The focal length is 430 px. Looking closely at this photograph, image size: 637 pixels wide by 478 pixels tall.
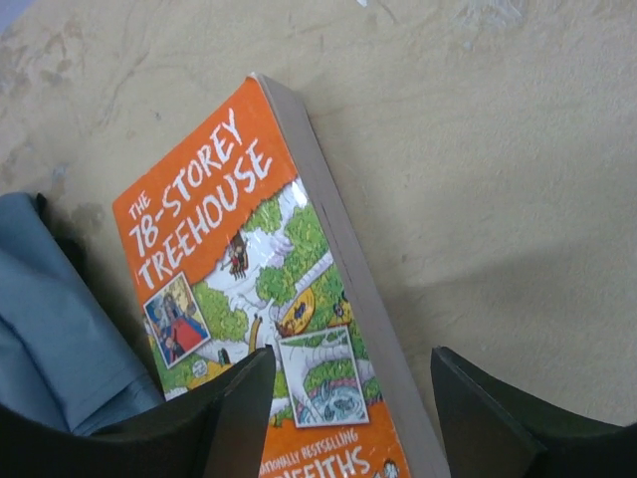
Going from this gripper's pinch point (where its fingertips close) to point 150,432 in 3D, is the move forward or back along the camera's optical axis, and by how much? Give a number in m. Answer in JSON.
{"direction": "back", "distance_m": 0.077}

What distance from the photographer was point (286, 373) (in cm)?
19.0

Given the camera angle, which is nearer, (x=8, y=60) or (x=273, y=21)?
(x=273, y=21)

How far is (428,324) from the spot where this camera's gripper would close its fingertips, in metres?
0.052

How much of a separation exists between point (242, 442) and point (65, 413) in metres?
0.220

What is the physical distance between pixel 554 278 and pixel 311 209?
100mm

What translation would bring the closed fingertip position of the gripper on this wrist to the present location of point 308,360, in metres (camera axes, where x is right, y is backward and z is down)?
(-0.016, -0.038, 0.014)

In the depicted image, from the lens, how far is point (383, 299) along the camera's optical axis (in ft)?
0.639

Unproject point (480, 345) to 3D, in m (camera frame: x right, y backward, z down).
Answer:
(0.066, -0.171, 0.044)

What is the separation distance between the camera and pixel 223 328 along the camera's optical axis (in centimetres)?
21.3

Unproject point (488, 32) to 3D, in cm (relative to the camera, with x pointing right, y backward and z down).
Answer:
(7.0, -17.1, -8.5)

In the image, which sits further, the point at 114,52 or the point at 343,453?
the point at 114,52

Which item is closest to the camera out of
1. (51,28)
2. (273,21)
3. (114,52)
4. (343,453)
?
(343,453)

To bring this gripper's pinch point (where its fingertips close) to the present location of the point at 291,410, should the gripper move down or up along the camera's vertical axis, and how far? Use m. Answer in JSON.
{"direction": "down", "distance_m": 0.037}

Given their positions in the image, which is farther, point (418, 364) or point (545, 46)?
point (418, 364)

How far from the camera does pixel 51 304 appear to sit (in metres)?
0.273

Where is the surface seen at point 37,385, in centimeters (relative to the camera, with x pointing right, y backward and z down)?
(-17.0, -27.6, 8.9)

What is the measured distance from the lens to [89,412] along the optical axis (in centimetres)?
25.9

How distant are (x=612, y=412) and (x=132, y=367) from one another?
241mm

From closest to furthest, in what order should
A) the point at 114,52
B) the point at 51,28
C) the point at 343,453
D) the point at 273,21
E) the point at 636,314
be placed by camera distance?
the point at 636,314 → the point at 343,453 → the point at 273,21 → the point at 114,52 → the point at 51,28

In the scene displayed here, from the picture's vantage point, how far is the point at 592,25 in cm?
15.1

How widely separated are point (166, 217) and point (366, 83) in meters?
0.124

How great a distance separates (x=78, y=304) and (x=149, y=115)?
0.404ft

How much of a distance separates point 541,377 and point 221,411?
12.9 cm

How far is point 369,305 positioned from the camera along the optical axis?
18.6 cm

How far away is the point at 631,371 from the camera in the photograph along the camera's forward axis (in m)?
0.142

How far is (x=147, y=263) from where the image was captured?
24.5 centimetres
